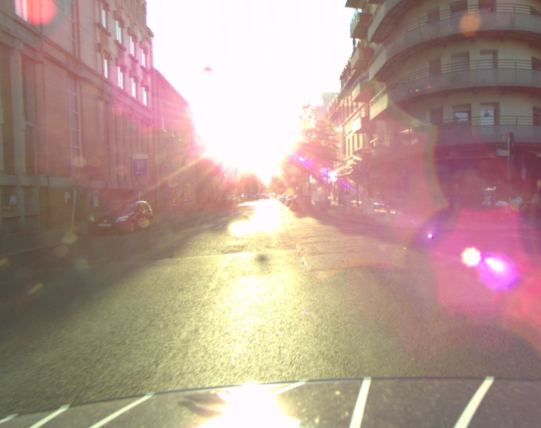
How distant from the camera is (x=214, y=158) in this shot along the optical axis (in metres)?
59.5

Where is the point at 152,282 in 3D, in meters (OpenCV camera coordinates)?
(-2.06, 1.29, 7.79)

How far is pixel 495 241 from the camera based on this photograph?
10549 mm

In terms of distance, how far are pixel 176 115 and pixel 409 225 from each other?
3477 cm

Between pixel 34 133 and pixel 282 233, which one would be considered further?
pixel 34 133

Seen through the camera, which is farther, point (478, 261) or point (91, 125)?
point (91, 125)

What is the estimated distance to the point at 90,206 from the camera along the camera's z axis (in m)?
25.0

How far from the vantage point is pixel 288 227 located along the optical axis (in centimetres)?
1842

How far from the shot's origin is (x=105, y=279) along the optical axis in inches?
342

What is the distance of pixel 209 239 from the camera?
575 inches

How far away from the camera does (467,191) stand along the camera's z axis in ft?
68.9

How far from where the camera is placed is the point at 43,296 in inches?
299

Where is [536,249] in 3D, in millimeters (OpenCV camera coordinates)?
(7278, 1019, 8479)

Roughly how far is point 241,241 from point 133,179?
21217 mm

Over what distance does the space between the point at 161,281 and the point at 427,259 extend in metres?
5.63

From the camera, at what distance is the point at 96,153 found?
25.9 metres

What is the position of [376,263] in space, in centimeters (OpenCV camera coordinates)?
(245, 114, 803)

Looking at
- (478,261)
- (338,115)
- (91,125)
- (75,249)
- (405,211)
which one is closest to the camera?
(478,261)

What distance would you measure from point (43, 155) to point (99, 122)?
21.2 feet

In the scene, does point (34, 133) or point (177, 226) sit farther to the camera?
point (177, 226)

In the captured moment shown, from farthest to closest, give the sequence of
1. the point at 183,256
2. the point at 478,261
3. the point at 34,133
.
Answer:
the point at 34,133 > the point at 183,256 > the point at 478,261

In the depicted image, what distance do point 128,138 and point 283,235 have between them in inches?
798

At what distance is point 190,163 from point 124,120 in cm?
2049
